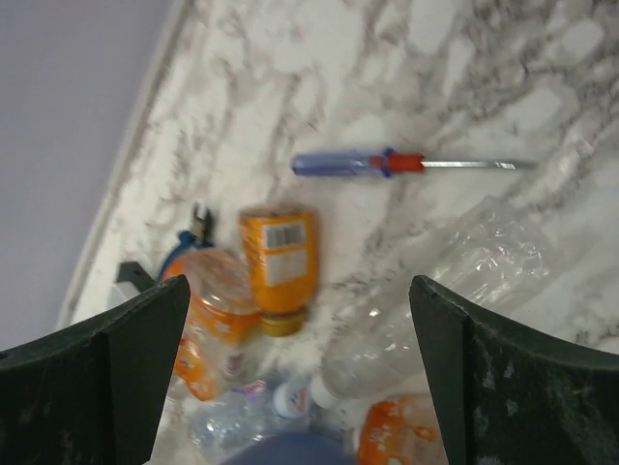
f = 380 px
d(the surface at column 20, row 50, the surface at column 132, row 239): 0.26 meters
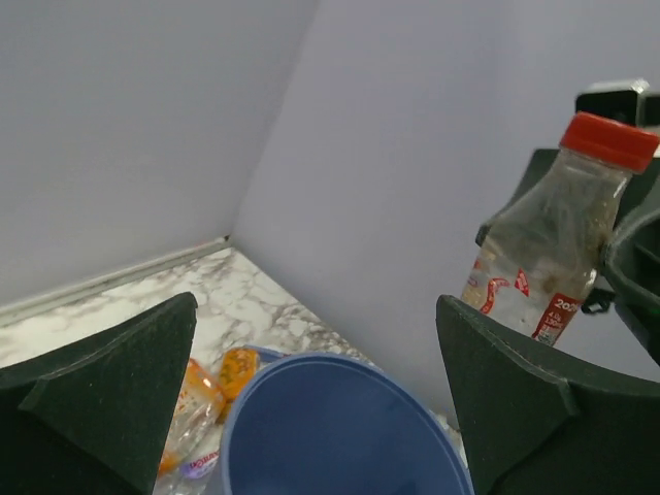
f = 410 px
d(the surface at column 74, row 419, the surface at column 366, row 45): 0.83 meters
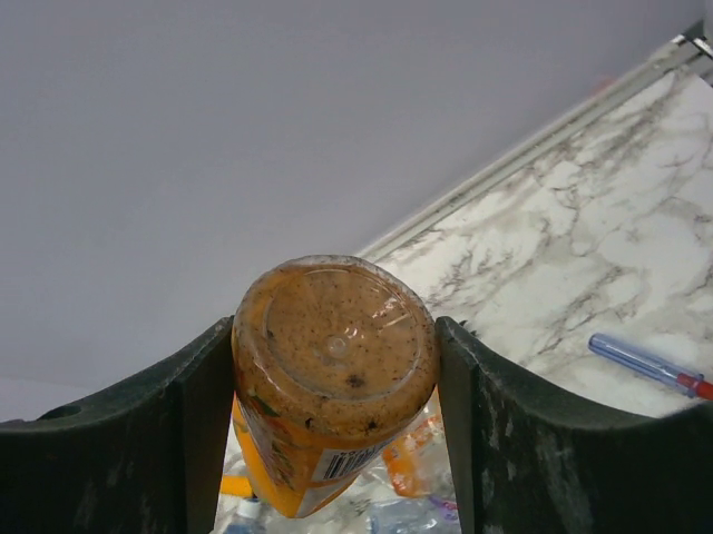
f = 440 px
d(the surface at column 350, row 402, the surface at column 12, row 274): 0.71 meters
